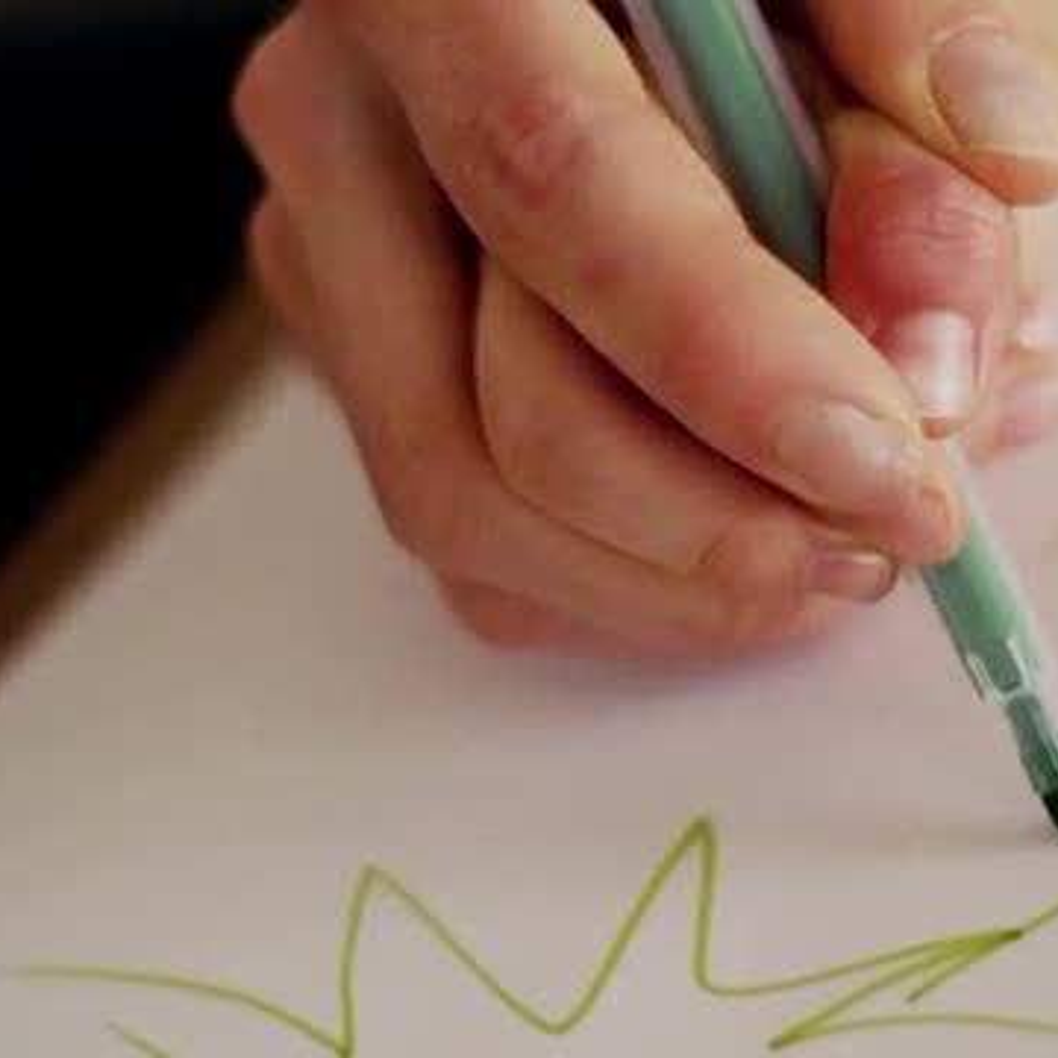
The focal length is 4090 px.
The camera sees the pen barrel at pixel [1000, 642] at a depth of 16.2 in.
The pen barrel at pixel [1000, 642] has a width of 0.3 in.
